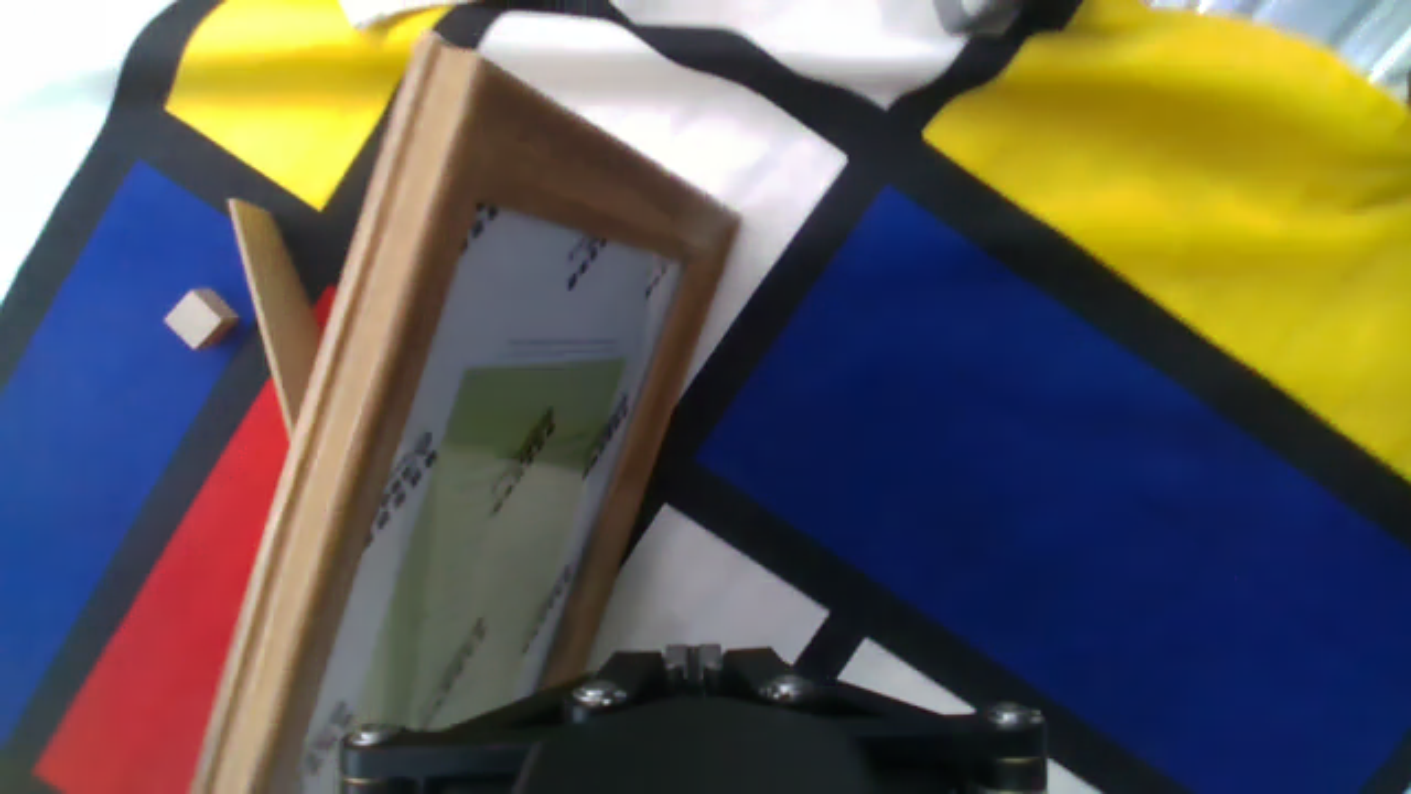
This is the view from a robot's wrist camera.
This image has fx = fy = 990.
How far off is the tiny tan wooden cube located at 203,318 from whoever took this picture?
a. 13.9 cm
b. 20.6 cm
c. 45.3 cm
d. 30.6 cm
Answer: c.
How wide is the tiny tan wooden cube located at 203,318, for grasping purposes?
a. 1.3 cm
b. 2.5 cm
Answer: b.
